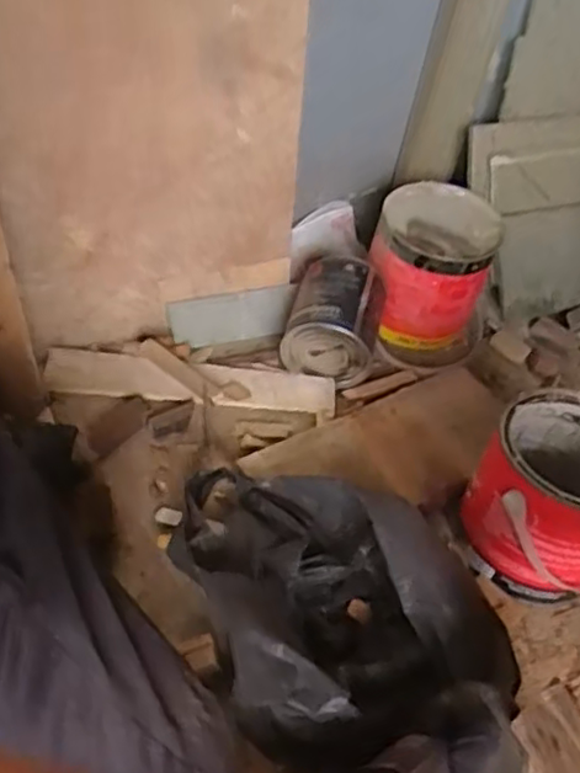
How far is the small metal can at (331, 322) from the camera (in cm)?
97.3
